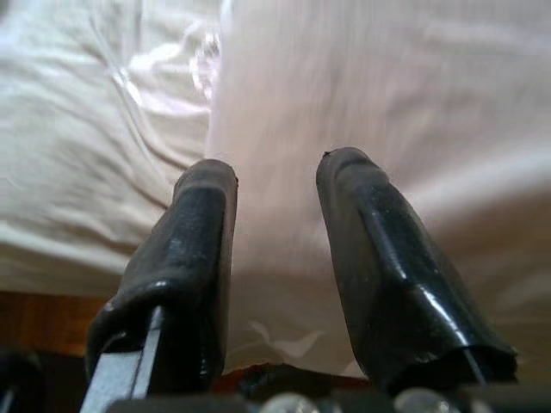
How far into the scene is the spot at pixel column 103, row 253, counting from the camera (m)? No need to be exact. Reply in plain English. In camera coordinates, the spot at pixel column 103, row 253 has a depth of 0.28 m.
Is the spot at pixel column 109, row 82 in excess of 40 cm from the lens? no
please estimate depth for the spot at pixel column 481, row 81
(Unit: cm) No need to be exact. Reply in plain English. The spot at pixel column 481, row 81 appears at a camera distance of 13 cm.
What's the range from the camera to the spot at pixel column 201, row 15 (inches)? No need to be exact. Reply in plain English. The spot at pixel column 201, row 15 sits 12 in from the camera.
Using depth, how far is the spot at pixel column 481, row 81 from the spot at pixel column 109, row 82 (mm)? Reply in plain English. The distance from the spot at pixel column 481, row 81 to the spot at pixel column 109, row 82 is 281 mm.
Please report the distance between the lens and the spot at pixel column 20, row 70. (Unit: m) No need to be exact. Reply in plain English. Seen from the camera, the spot at pixel column 20, row 70 lies at a depth of 0.31 m.
